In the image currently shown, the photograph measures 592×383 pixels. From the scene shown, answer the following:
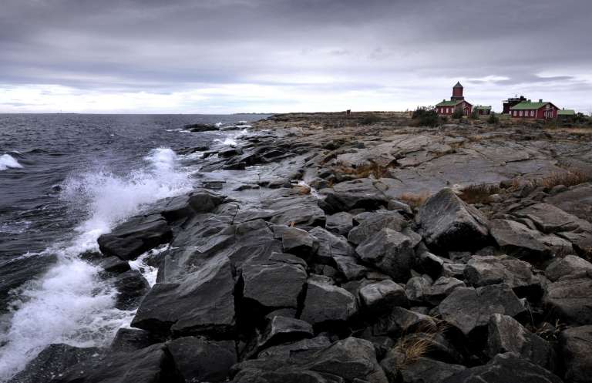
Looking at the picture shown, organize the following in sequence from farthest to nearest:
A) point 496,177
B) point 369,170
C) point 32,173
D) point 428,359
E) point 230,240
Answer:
point 32,173 > point 369,170 > point 496,177 > point 230,240 > point 428,359

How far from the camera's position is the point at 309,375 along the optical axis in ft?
14.4

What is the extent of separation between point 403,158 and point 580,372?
58.1 feet

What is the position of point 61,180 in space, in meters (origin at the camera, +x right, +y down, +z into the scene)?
(-17.07, -0.78, 25.67)

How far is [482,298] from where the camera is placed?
5906mm

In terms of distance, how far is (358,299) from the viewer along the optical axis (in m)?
6.70

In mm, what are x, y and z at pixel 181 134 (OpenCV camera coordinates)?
(-24439, -12178, 75375)

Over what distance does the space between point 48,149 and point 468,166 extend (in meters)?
49.2

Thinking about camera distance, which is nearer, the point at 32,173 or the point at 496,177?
the point at 496,177

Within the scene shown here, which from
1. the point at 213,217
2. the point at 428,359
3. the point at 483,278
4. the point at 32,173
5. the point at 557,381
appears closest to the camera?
the point at 557,381

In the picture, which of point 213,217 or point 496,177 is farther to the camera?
point 496,177

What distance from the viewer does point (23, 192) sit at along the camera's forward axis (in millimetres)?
22188

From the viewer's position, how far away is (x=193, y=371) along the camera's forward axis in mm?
5684

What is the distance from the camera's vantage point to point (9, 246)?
41.9 feet

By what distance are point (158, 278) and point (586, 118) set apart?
7033 centimetres

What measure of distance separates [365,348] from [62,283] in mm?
8577

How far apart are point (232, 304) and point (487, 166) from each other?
50.5 ft

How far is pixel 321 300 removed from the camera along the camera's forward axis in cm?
672

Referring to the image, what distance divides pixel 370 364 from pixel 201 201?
11.6 metres

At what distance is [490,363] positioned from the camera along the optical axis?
4324 mm

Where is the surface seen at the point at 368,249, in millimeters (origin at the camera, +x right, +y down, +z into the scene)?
(1734, 1391, 8492)

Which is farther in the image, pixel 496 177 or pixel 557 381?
pixel 496 177

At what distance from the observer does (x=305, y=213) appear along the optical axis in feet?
39.8
